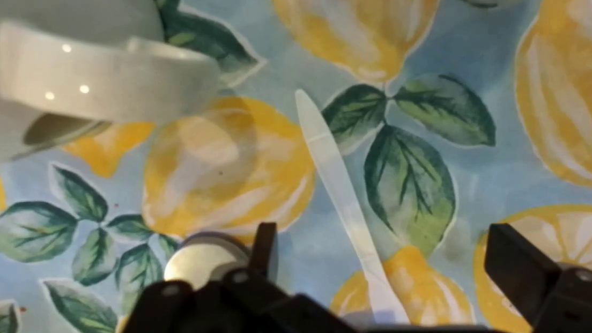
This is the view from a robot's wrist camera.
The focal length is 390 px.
Q1. Note to self: check how much farther pixel 45,296 is from the camera than pixel 299,105. Roughly is fine.
A1. around 4 centimeters

Q2. Note to self: check how much farther pixel 374,163 is from the camera than pixel 8,153. Roughly is fine.
A2. around 5 centimeters

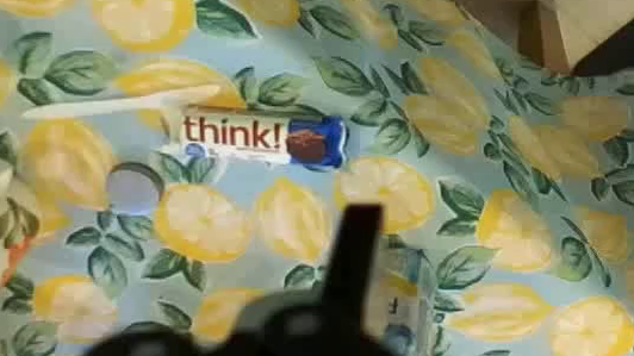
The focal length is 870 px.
Q3. Note to self: check how much farther pixel 582,118 is from the camera than the white plastic knife at 113,106. Roughly is fine.
A3. around 28 centimeters

